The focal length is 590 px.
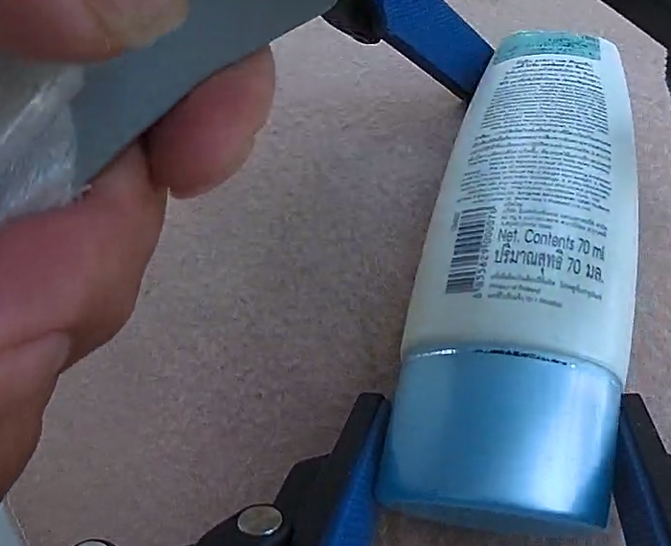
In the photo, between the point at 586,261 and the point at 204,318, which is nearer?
the point at 586,261

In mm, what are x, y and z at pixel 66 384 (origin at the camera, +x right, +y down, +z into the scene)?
(-79, 31, 156)

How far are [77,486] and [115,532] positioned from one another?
0.058ft

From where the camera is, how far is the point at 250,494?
128mm

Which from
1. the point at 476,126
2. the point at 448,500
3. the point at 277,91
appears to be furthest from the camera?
the point at 277,91

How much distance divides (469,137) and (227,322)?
7.6 centimetres

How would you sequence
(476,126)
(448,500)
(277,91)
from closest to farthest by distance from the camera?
(448,500)
(476,126)
(277,91)

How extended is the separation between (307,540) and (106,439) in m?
0.09

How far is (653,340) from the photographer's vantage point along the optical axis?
0.402 ft

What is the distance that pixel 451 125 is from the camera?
6.69 inches

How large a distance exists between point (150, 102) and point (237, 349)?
0.339ft

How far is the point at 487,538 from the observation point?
11.0cm

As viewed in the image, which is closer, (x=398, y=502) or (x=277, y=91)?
(x=398, y=502)

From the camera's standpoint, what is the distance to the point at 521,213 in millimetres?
112

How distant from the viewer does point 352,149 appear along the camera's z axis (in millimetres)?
173

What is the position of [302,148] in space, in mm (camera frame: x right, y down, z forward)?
(-11, -37, 178)

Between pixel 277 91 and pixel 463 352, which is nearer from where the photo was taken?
pixel 463 352

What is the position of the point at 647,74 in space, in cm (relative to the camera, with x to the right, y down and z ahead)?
(9.9, -6.6, 16.5)

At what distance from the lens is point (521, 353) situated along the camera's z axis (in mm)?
97

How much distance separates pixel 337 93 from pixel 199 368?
98mm

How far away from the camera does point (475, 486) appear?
3.46 inches

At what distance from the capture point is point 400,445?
0.10 meters

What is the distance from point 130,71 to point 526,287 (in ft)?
0.26
